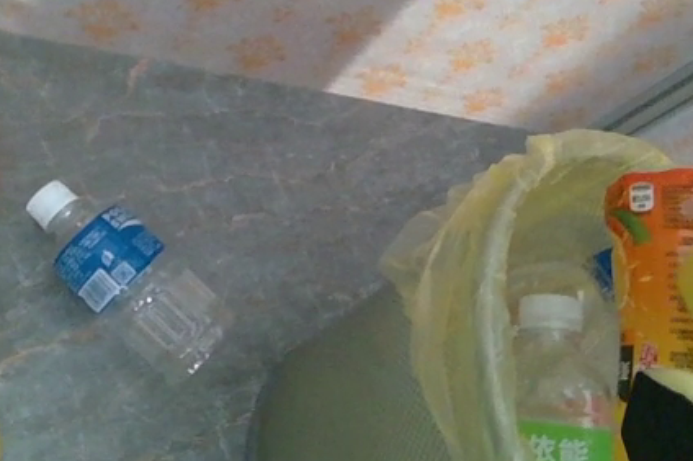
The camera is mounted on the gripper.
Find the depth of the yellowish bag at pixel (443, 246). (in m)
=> That's 0.295 m.
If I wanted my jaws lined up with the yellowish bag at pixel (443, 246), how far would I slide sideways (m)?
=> About 0.062 m to the right.
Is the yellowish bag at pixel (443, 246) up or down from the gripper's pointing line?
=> The gripper should go down.
